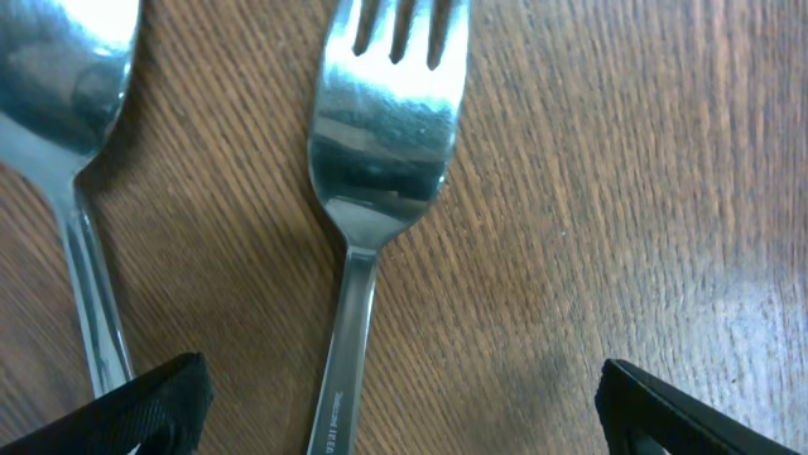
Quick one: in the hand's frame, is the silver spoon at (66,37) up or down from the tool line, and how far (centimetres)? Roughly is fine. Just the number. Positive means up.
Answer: 7
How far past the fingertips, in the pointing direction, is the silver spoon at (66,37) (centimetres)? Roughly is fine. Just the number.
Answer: 1
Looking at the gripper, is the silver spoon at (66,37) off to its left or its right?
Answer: left
